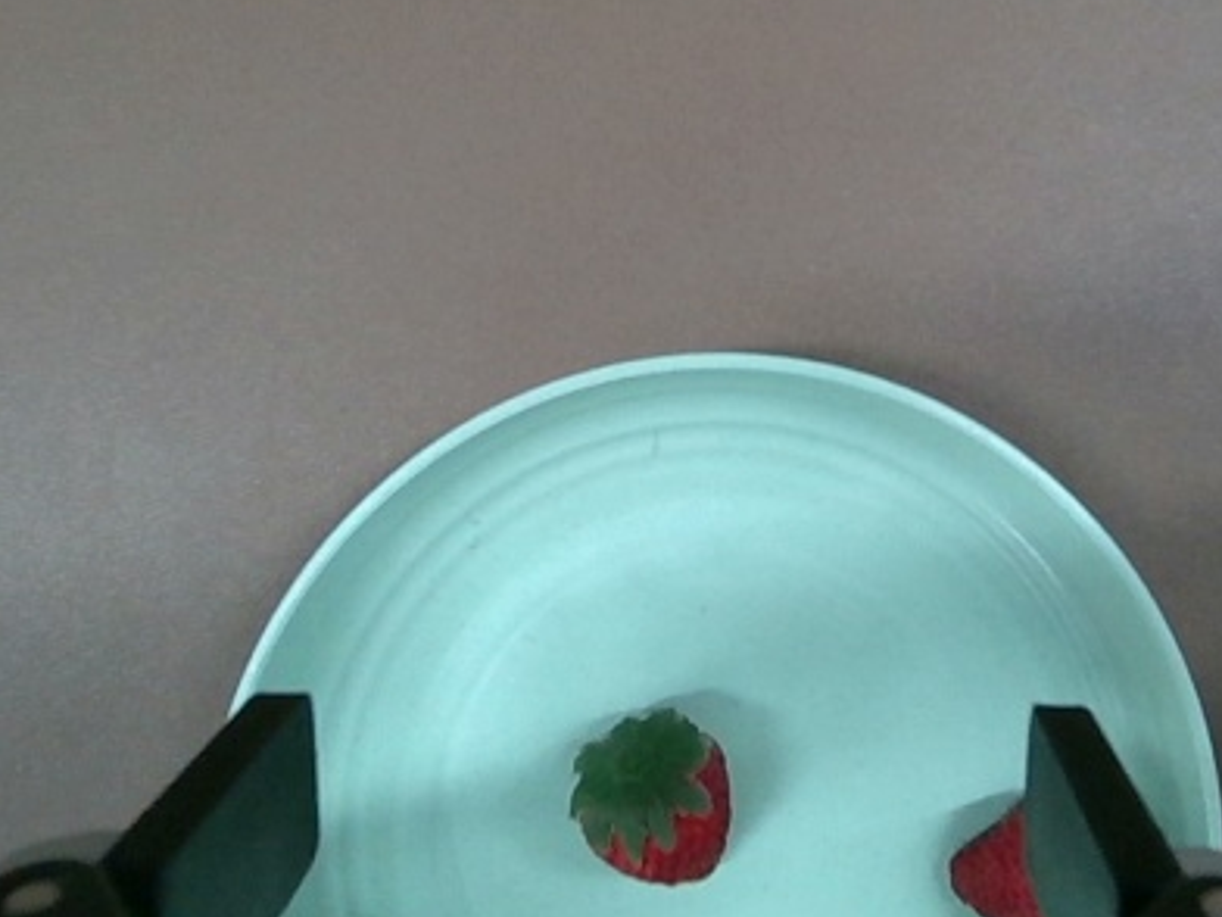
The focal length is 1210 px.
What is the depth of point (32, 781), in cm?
25.3
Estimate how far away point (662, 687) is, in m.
0.257
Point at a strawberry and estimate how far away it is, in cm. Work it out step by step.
Pixel: (653, 796)
Edges: (651, 712), (651, 881)
Size in the image = 881 - 712 = 169 px
Actual size: about 3.1 cm
Depth = focal length * actual size / size in the image = 1210 * 3.1 / 169 = 22.2 cm
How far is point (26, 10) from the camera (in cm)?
26.5
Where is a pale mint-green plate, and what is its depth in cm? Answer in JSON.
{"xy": [777, 547], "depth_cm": 25.9}
